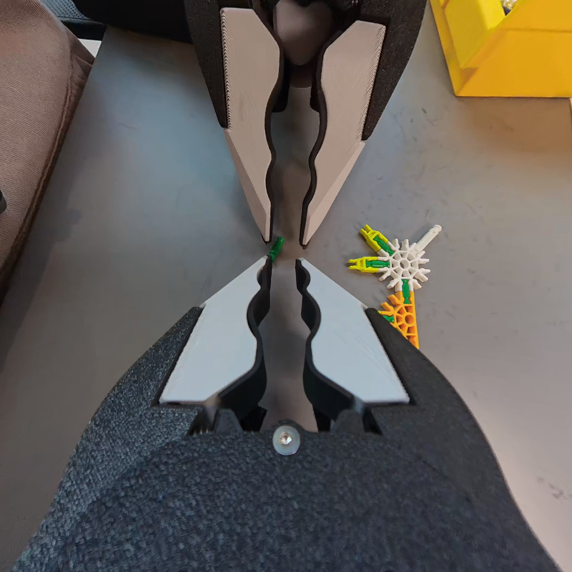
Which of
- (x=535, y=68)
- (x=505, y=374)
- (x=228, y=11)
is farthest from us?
(x=535, y=68)

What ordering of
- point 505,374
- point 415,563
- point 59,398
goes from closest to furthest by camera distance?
1. point 415,563
2. point 59,398
3. point 505,374

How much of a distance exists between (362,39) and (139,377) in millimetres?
151

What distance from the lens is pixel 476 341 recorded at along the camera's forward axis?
0.17 m

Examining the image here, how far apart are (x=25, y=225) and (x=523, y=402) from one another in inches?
13.45

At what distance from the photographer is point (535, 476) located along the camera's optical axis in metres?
0.15

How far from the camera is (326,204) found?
0.14 m

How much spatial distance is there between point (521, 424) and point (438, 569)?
0.602 ft

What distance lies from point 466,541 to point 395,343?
4.7 cm

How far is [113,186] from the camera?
0.16 m

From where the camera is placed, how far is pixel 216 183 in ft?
0.56

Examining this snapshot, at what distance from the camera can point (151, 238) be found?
15.9 cm

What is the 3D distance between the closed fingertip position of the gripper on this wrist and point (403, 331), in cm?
8.9

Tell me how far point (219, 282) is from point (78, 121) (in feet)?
0.51

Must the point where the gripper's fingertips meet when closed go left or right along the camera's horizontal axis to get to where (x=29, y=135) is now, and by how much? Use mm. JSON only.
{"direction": "left", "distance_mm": 148}

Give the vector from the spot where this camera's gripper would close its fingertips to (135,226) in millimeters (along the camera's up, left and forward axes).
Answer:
(25, 100, 7)

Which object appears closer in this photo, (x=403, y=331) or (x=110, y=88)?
(x=403, y=331)

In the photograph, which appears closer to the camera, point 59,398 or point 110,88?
point 59,398

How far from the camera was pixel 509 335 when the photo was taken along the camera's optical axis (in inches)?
6.65

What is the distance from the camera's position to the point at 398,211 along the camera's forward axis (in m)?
0.18

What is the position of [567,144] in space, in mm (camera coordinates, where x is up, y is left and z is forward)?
(124, -246, 209)

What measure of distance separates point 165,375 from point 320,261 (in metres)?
0.12

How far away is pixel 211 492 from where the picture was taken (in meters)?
0.04

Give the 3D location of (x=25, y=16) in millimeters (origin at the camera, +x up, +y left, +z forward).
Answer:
(155, 149, 138)

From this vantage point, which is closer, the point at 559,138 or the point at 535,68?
the point at 535,68

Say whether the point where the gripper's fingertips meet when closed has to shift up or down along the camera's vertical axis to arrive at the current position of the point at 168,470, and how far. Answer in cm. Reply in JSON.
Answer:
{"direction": "down", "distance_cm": 5.1}

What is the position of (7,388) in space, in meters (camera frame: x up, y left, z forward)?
(-0.057, 0.156, 0.134)
